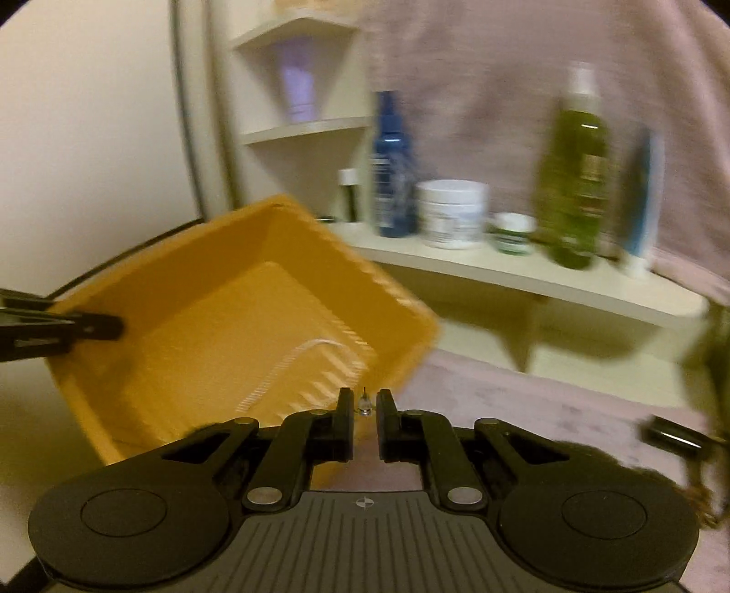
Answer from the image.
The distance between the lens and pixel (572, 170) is 22 cm.
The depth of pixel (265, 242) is 34 cm.
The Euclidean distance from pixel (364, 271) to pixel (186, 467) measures 27 cm.
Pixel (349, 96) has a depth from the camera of 35 cm.
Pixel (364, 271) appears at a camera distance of 32 cm.
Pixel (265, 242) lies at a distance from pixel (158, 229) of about 30 cm.
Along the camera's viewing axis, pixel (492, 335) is 35 cm out.
